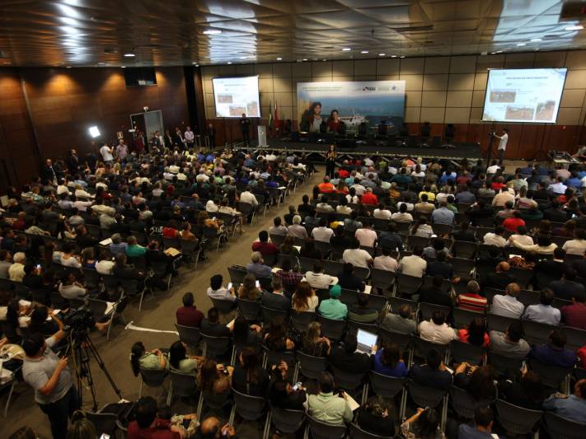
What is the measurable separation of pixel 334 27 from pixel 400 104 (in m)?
13.9

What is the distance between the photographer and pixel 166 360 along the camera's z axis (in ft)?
15.3

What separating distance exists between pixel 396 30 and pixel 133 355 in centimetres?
629

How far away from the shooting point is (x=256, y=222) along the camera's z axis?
1111 cm

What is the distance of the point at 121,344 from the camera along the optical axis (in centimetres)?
624

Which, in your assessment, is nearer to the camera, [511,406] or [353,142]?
[511,406]

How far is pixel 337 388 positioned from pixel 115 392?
3.07 m

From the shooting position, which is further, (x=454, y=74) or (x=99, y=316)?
(x=454, y=74)

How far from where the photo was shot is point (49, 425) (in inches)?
192

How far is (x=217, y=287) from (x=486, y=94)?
1632 cm

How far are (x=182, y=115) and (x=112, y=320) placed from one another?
720 inches

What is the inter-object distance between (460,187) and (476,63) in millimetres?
9844

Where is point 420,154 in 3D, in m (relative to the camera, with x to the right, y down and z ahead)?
(5.49, -2.80, 15.95)

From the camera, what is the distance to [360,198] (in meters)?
9.93

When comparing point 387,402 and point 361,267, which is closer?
point 387,402

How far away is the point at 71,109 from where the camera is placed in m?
16.1

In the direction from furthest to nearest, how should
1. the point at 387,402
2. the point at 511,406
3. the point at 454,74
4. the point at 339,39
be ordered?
the point at 454,74, the point at 339,39, the point at 387,402, the point at 511,406

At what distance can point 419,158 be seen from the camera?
43.8 feet

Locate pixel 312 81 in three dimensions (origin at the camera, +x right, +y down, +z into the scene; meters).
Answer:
(1.08, -7.53, 20.25)

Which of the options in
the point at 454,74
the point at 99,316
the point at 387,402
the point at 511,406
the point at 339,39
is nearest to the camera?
the point at 511,406

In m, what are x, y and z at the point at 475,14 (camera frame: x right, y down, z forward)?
(2.33, -2.61, 4.73)

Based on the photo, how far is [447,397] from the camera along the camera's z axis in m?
4.44

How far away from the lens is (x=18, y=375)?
5022mm
